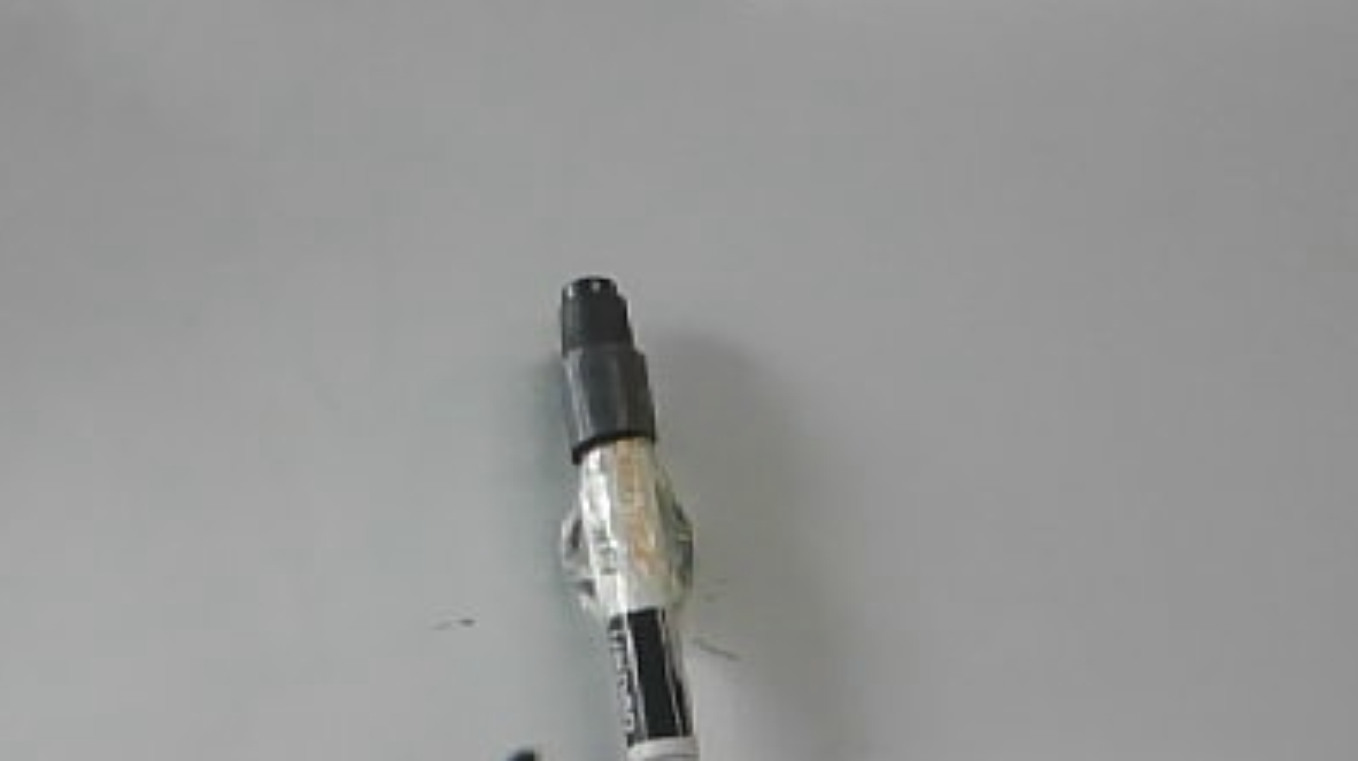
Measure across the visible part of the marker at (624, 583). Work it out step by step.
True size ≈ 2.3 cm
Opposite edges: (582, 585), (689, 581)
Size in the image = sqrt((689 - 582)^2 + (585 - 581)^2) = 107 px
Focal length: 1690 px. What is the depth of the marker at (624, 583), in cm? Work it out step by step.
Depth = focal length * true size / size in the image = 1690 * 2.3 / 107 = 36.3 cm
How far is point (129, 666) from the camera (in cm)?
38.8
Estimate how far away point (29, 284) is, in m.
0.409
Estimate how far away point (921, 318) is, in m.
0.395
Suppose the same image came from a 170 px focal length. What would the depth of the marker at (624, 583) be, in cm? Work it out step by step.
Depth = focal length * true size / size in the image = 170 * 2.3 / 107 = 3.7 cm
